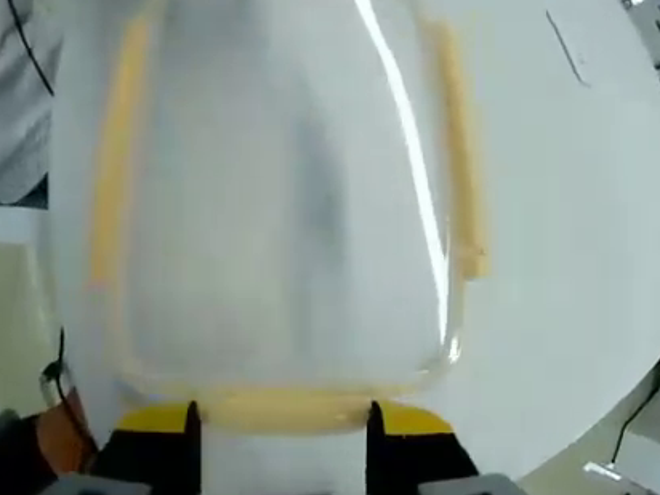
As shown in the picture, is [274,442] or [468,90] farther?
[468,90]

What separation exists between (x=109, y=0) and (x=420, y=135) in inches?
11.45

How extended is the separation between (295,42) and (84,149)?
175 millimetres

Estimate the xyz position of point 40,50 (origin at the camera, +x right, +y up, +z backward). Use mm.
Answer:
(-414, 308, -296)

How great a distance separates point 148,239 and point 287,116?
0.125 meters

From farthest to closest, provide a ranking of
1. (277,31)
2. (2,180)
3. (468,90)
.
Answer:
(2,180) > (468,90) > (277,31)

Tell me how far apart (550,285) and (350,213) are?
0.214 m

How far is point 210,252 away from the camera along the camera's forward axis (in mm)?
202

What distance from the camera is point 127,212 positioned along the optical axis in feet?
0.620

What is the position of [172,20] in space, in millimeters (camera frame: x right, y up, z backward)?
(-116, 183, -200)

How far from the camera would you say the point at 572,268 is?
285 millimetres

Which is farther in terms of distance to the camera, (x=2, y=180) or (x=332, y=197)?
(x=2, y=180)

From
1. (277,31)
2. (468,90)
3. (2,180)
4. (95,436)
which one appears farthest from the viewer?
(2,180)

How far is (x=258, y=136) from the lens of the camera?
0.213m

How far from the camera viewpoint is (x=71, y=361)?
6.80 inches

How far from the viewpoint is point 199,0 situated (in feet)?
0.677

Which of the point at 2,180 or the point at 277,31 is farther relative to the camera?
the point at 2,180

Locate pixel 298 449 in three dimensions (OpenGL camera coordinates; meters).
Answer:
(-0.018, -0.143, -0.208)

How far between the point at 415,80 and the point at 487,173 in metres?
0.096

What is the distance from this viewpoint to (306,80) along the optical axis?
224 mm

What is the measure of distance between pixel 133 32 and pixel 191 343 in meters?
0.242

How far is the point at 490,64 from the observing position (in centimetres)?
27.2

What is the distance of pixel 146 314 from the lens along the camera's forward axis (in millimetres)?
189
